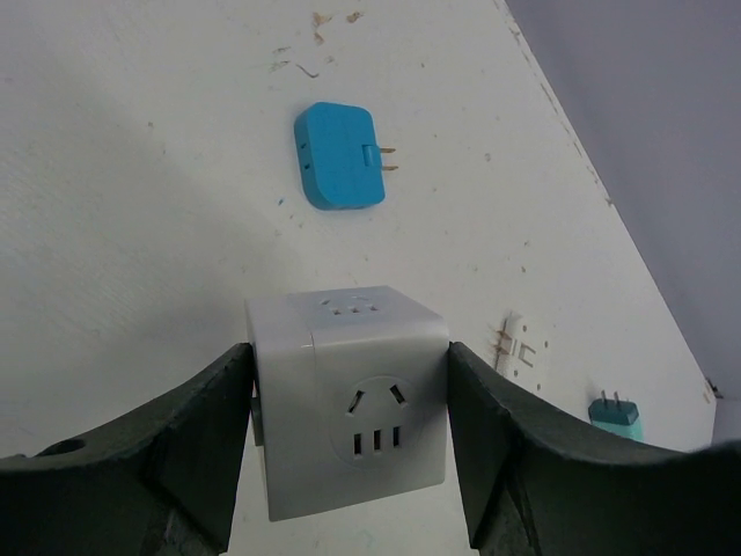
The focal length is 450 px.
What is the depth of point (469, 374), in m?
0.117
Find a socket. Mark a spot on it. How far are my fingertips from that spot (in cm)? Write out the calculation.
Where the fingertips would meet: pixel (353, 356), depth ≈ 14.8 cm
Socket: pixel (349, 400), depth ≈ 12.9 cm
Forward = object depth - fingertip depth = 12.9 - 14.8 = -1.9 cm
Right of the fingertips ≈ 0.0 cm
Down from the fingertips ≈ 0.9 cm
Total distance = √(forward² + right² + down²) = √((-1.9)² + 0.0² + 0.9²) = 2.1 cm
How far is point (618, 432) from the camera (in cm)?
44.9
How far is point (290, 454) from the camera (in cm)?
12.6
